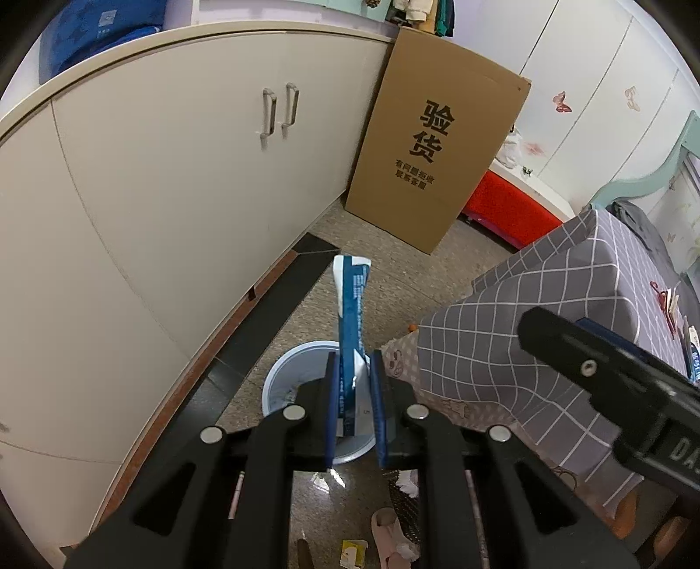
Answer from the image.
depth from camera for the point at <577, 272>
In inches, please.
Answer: About 8.0 in.
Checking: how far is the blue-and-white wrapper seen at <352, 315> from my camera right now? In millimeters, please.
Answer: About 129 mm.
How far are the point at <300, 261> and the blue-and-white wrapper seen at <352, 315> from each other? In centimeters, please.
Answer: About 86.6 cm.
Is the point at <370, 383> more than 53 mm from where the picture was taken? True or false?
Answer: True.
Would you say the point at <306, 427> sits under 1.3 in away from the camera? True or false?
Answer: False.
